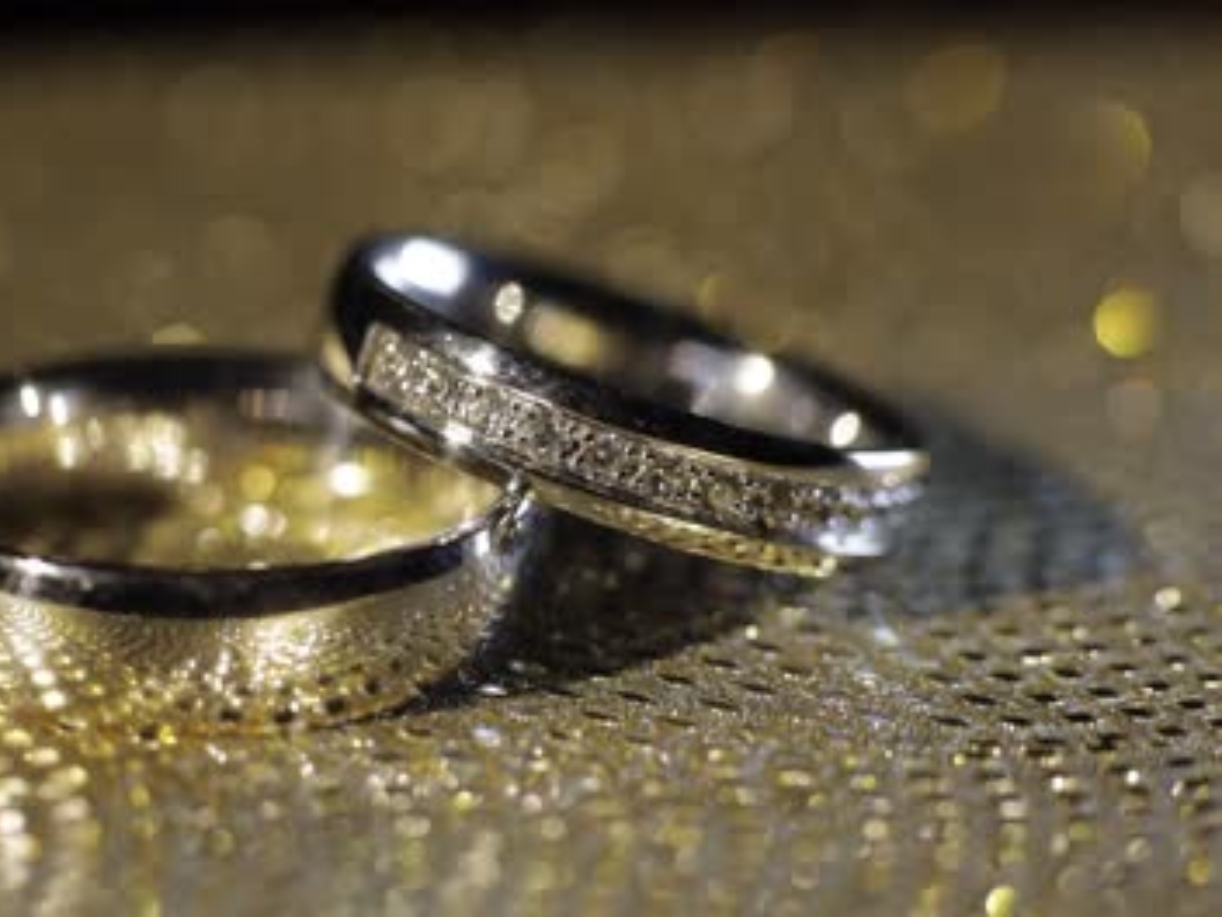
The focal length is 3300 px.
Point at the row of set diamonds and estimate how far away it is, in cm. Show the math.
Position in the image: (605, 446)
Opposite edges: (362, 369), (904, 501)
Apparent span = √((904 − 362)² + (501 − 369)²) = 558 px
Real span ≈ 1.8 cm
Depth = focal length × real span / apparent span = 3300 × 1.8 / 558 = 10.6 cm
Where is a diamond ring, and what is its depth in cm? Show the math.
Position in the image: (616, 404)
Opposite edges: (338, 307), (900, 508)
Apparent span = √((900 − 338)² + (508 − 307)²) = 597 px
Real span ≈ 2.0 cm
Depth = focal length × real span / apparent span = 3300 × 2.0 / 597 = 11.1 cm
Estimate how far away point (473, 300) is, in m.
0.128
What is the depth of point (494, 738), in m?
0.105
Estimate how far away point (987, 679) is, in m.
0.110
